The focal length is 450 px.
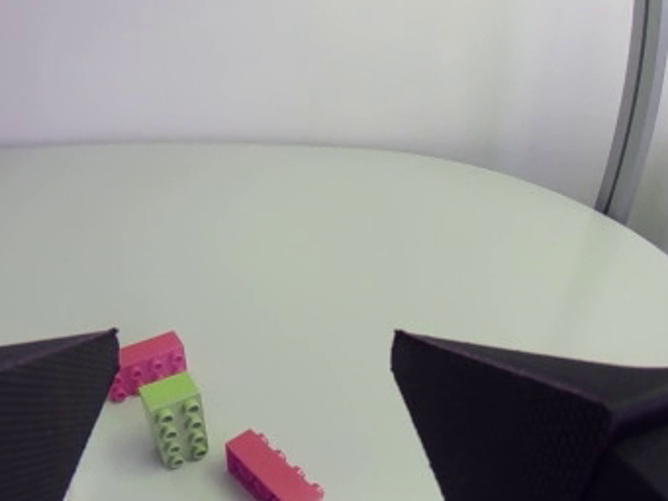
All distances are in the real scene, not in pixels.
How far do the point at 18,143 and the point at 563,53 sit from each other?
1.136 meters

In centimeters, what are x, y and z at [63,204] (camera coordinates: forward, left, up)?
(53.1, 36.9, 6.1)

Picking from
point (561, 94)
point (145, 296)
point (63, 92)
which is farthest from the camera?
point (561, 94)

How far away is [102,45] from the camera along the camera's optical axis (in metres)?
0.673

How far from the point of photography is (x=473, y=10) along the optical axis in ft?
2.277

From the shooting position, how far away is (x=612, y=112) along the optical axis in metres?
0.806

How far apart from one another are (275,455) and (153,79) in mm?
709

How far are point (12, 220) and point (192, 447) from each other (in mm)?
444

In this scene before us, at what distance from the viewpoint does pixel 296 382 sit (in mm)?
321

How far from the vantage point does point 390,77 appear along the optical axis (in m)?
0.754

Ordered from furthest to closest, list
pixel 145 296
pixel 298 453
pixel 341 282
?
pixel 341 282 → pixel 145 296 → pixel 298 453

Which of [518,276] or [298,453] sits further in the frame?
[518,276]

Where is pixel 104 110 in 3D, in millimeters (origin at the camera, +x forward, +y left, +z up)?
(738, 430, 267)

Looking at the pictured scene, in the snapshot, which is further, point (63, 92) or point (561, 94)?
point (561, 94)

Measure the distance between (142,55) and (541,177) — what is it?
2.735ft

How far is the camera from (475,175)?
0.730 m

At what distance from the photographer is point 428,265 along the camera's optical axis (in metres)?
0.477

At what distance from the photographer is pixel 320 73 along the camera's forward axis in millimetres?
742

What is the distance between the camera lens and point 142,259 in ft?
1.432

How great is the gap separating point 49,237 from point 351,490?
0.439 meters

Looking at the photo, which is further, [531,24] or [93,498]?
[531,24]

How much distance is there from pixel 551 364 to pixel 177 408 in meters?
0.206

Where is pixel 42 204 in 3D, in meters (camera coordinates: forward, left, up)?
(0.525, 0.405, 0.062)
